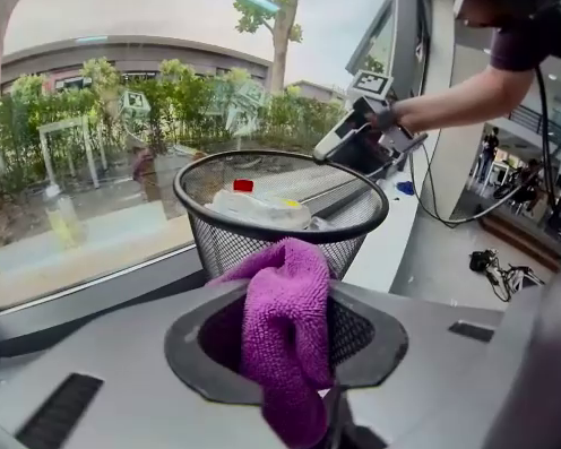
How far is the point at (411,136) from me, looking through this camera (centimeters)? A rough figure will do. Approximately 20 cm
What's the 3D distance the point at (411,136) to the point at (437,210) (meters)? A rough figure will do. Approximately 1.80 m
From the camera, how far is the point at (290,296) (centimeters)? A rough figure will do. Approximately 8 cm
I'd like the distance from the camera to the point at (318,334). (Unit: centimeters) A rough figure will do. Approximately 8 cm
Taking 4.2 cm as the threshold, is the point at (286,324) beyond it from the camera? Yes
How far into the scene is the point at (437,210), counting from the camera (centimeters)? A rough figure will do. Approximately 136 cm
